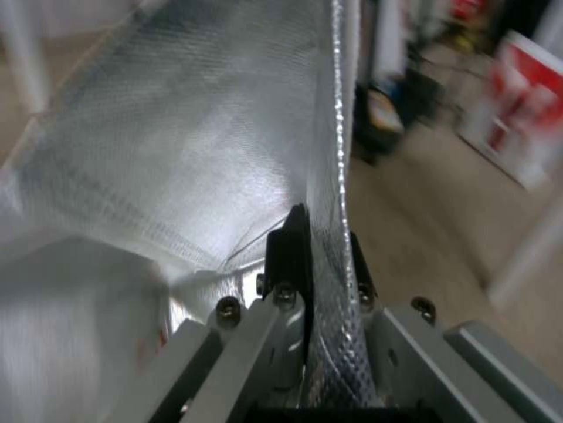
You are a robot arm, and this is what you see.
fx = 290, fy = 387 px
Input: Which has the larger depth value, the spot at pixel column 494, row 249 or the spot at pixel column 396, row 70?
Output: the spot at pixel column 396, row 70
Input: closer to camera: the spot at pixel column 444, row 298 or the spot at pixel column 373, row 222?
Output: the spot at pixel column 444, row 298
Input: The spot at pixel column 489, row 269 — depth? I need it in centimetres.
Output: 72.7 centimeters
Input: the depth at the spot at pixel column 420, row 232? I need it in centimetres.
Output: 77.0 centimeters
